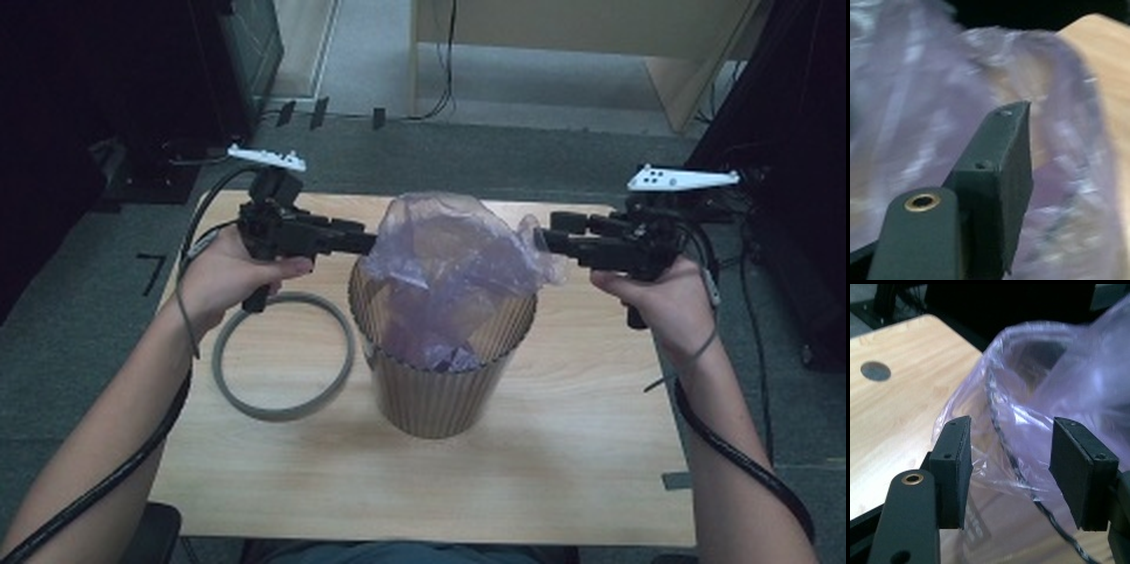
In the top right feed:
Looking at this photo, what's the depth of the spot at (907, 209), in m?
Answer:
Approx. 0.073 metres.
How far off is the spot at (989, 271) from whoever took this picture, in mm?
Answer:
Approx. 82 millimetres.
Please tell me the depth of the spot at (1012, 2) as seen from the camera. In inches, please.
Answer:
Approx. 55.5 inches.
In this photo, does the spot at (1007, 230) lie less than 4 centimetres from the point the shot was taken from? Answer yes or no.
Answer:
No.
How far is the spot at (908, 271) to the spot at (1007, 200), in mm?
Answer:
Approx. 27 millimetres.
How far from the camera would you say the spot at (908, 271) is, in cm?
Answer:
Approx. 5.9 centimetres.
